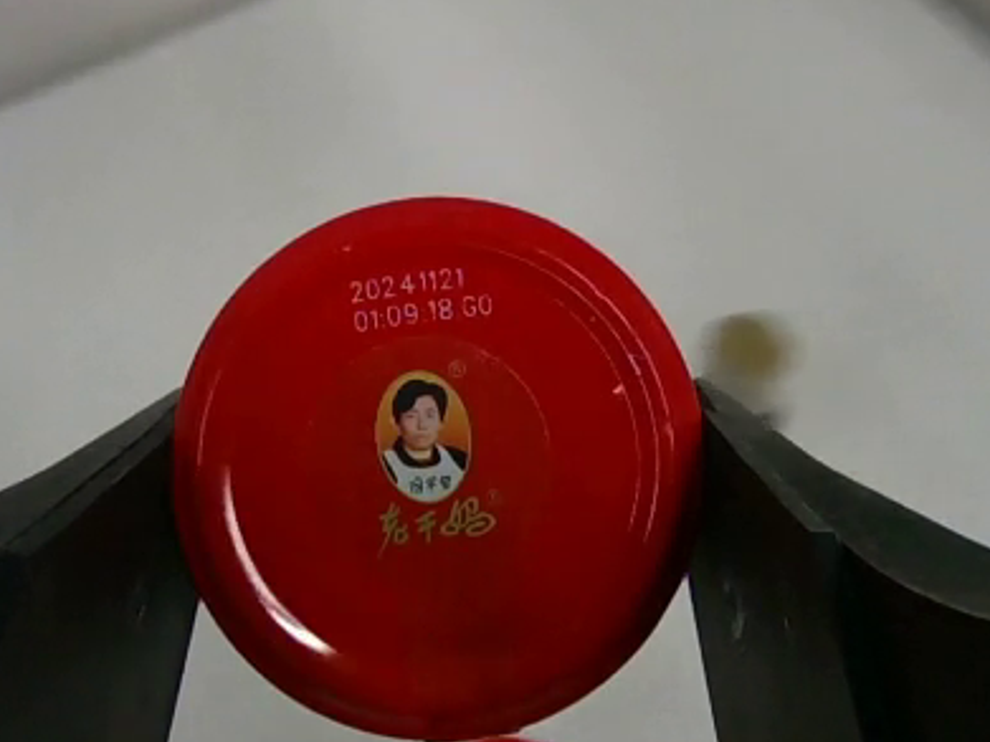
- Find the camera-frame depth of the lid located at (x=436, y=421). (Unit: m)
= 0.120
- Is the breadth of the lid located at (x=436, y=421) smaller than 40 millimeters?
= Nope
